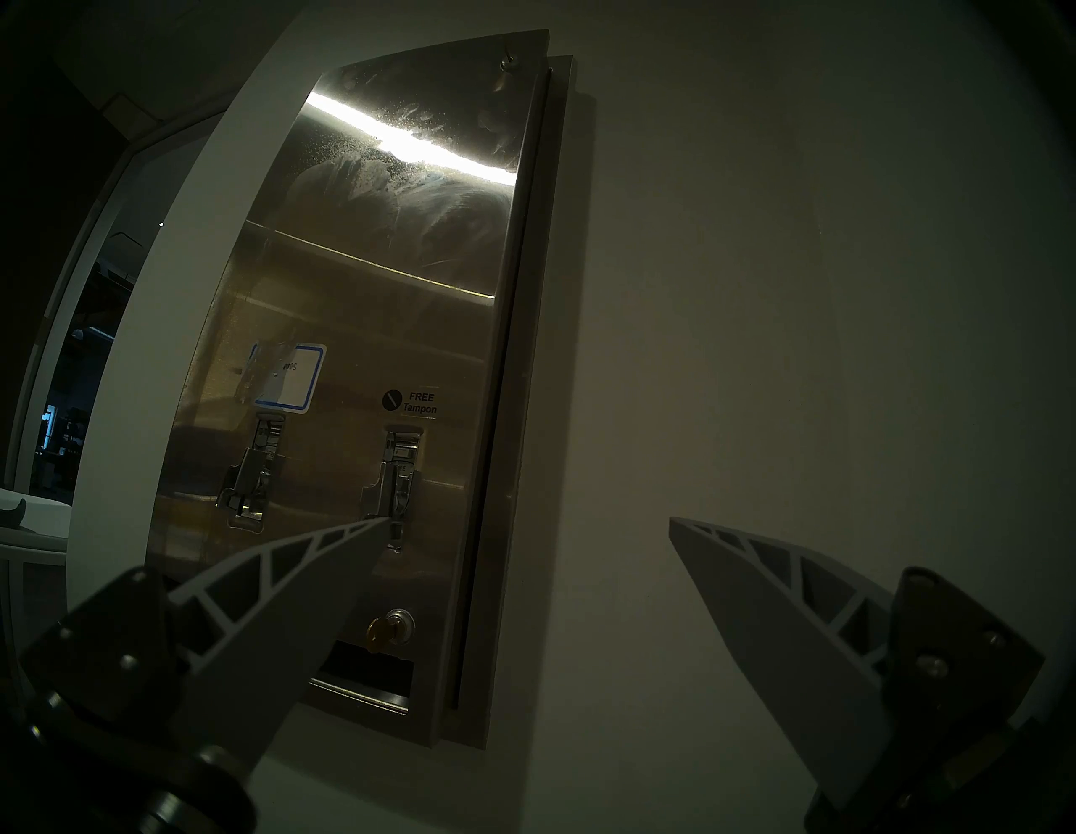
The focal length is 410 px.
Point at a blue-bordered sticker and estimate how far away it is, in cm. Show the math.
Pixel: (289, 389)
Edge pixels: (280, 410), (301, 343)
Apparent size = √((301 − 280)² + (410 − 343)²) = 70 px
Physical size ≈ 5.8 cm
Distance = focal length × physical size / apparent size = 410 × 5.8 / 70 = 34.0 cm
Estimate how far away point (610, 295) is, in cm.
35.3
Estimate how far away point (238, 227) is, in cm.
47.5
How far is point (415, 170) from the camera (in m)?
0.360
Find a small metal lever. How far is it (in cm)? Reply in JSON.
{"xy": [244, 490], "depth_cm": 30.2}
